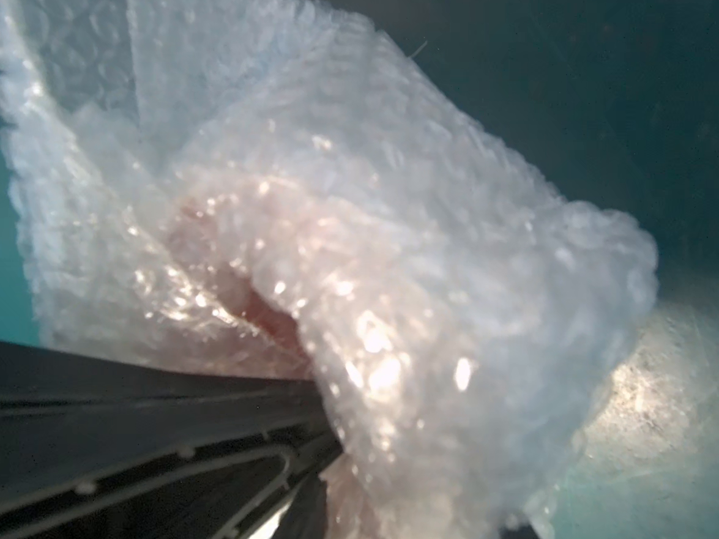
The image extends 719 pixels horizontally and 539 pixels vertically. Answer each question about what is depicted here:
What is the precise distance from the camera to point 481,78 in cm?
12.8

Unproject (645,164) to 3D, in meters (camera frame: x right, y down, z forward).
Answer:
(0.081, -0.028, 0.111)

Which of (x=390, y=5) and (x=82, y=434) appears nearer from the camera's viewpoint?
(x=82, y=434)

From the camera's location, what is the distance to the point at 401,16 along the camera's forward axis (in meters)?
0.136

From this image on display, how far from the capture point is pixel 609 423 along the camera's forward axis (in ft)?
0.433

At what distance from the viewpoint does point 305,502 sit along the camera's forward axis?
8.3cm

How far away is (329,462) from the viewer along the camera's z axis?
0.326ft

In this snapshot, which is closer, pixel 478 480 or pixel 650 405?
pixel 478 480

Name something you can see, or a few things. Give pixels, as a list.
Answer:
- bundled mug (264, 305)

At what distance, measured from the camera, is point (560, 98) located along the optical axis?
0.389 ft

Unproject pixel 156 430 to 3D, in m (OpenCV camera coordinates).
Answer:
(-0.036, 0.027, 0.075)

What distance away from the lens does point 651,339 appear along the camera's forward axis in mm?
120

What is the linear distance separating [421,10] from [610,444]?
0.148m

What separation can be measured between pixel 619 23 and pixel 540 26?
0.067 feet

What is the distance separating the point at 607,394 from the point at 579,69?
9.5 centimetres

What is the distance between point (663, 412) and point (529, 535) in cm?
8.4

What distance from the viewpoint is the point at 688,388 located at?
0.386 ft

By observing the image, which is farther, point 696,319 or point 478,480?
point 696,319
